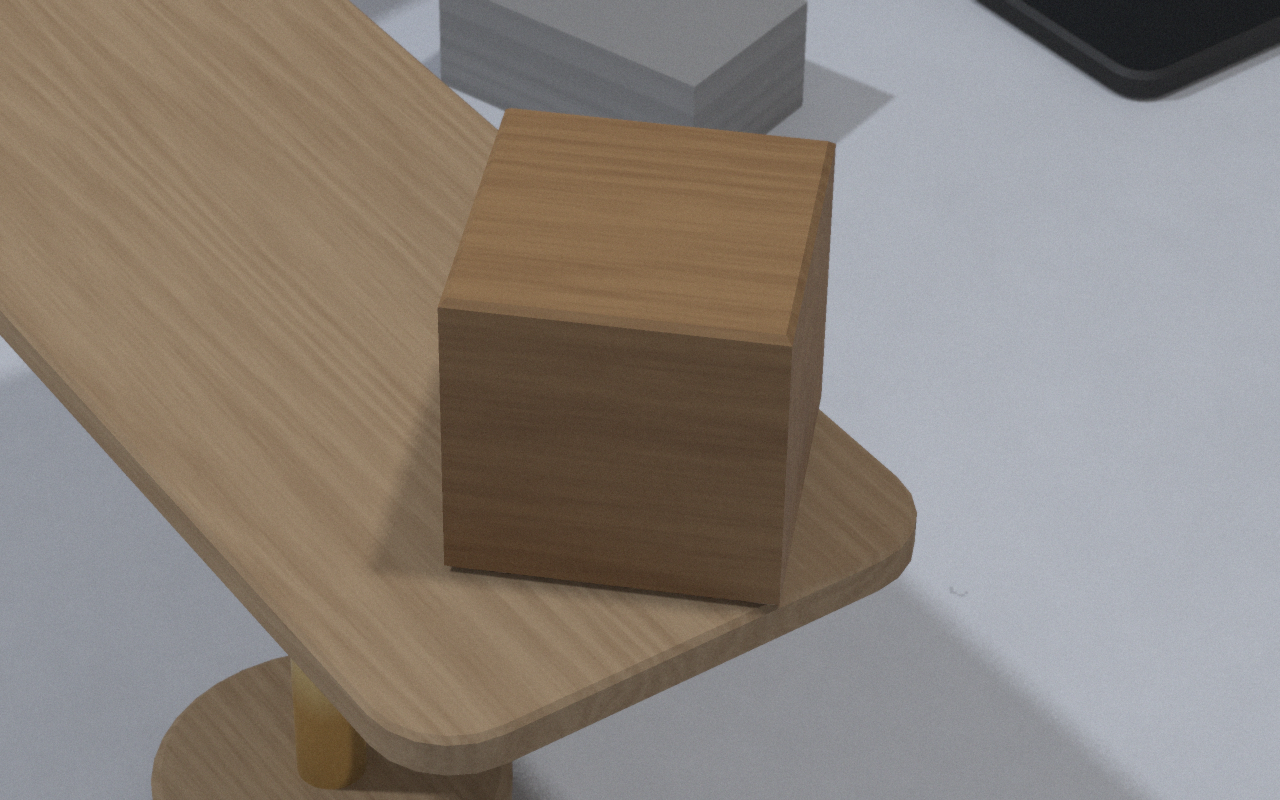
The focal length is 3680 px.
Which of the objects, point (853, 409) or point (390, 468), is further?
point (853, 409)

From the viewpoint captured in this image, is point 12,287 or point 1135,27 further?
point 1135,27

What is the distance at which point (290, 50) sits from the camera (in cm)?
67.4

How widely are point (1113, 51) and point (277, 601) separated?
0.396 metres

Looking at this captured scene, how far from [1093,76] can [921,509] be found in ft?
0.557

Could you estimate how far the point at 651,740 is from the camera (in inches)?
28.21

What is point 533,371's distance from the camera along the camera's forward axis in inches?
21.07

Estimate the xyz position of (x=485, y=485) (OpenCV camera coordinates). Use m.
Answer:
(-0.023, 0.013, 0.550)

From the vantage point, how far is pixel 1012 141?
34.60 inches

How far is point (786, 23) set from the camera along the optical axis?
34.11 inches

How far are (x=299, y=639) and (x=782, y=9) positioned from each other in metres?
0.352

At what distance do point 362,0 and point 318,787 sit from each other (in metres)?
0.288

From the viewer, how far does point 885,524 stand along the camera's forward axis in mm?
572

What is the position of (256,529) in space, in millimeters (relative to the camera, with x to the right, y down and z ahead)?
(-59, 20, 569)

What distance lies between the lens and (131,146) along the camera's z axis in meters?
0.650

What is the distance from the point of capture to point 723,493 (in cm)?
54.4

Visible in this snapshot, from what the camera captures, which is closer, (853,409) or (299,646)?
(299,646)
